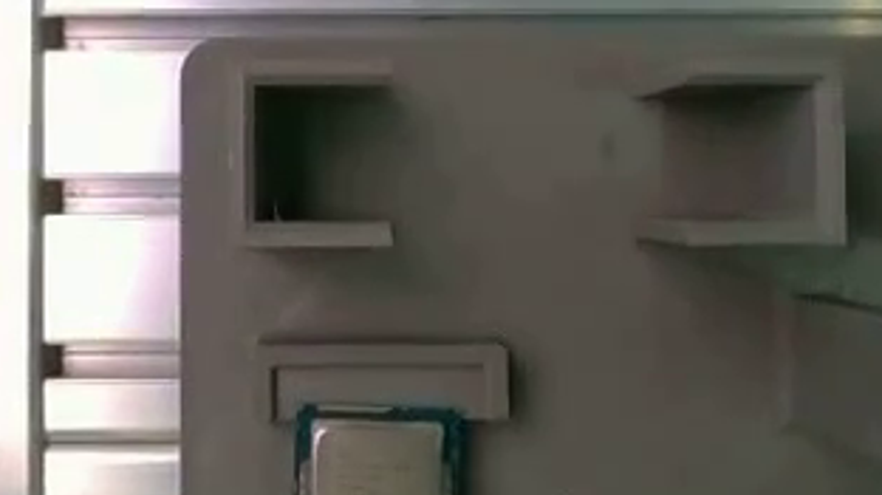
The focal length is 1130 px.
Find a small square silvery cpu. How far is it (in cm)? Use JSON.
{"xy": [377, 470], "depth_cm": 25.1}
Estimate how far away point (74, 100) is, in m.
0.275
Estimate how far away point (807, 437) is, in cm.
26.6
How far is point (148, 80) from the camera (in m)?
0.275
